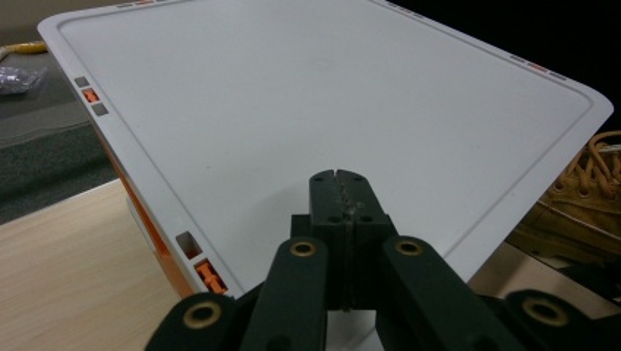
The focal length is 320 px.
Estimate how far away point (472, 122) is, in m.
0.162
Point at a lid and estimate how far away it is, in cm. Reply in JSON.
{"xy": [330, 110], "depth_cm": 15.7}
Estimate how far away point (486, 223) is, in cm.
11.5
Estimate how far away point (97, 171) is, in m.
1.141
